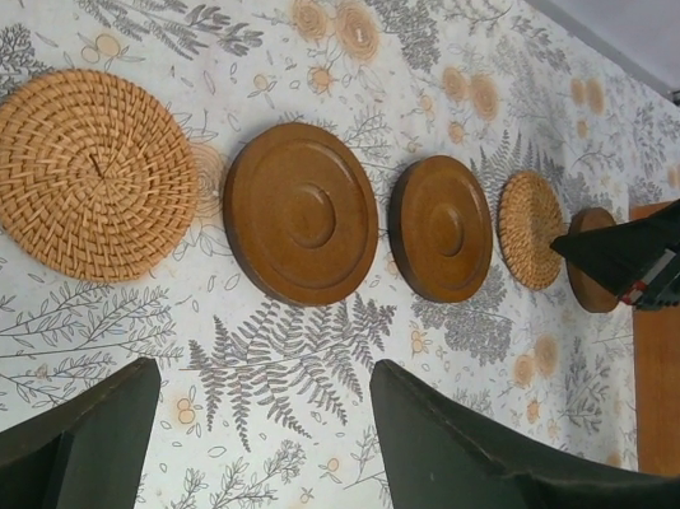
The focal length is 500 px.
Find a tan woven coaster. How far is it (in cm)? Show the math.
Location: (89, 167)
Opposite edges: (20, 244), (160, 104)
Apparent size = sqrt((160 - 20)**2 + (244 - 104)**2) = 198 px
True size ~ 9.6 cm
Distance from the camera = focal length * true size / apparent size = 500 * 9.6 / 198 = 24.2 cm
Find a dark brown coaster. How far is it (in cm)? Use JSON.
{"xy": [594, 218], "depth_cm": 49.8}
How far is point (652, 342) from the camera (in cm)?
54.8
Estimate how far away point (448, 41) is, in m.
0.394
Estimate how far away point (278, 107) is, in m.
0.297
